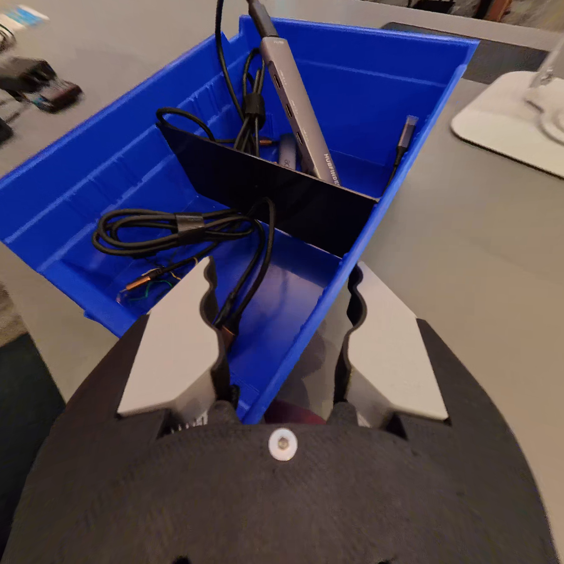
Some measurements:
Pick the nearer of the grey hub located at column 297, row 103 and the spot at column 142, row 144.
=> The grey hub located at column 297, row 103.
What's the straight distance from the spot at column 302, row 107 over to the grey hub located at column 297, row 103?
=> Around 0.4 centimeters.
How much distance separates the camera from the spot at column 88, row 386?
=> Around 6.4 centimeters.
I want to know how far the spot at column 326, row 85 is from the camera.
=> Around 22.6 centimeters.
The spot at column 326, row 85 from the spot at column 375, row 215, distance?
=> Around 19.4 centimeters.
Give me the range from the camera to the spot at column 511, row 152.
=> Around 24.9 centimeters.
